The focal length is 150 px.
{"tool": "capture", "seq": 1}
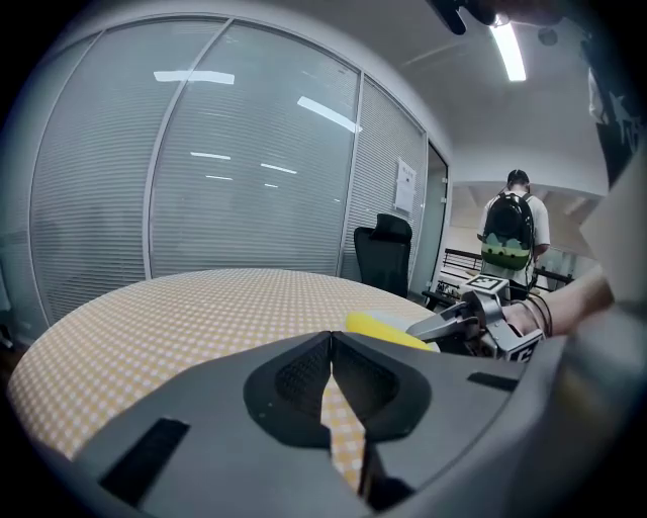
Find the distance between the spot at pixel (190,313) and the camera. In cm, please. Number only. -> 26.4
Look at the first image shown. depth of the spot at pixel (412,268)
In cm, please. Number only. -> 157.6
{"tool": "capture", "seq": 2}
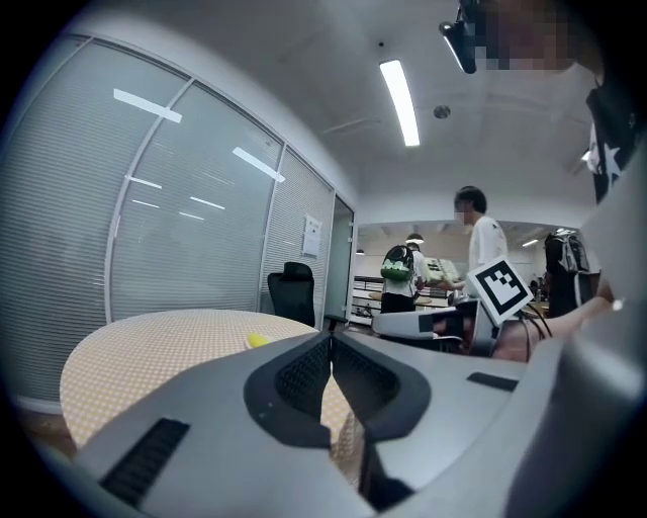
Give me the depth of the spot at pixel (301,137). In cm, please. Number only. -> 158.3
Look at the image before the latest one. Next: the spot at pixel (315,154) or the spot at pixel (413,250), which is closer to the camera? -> spot at pixel (315,154)
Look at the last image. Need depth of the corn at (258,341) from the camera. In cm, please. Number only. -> 50.0
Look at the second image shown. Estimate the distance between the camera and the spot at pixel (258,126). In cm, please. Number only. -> 109.7
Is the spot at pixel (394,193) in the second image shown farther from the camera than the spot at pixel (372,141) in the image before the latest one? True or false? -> True
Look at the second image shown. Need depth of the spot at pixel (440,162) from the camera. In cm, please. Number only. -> 215.0
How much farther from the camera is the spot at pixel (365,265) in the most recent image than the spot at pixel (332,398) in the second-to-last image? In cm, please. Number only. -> 360.9
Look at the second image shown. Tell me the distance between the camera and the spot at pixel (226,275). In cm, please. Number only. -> 101.2
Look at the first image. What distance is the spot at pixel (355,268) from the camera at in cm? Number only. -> 111.7
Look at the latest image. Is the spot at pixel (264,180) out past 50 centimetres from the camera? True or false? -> True
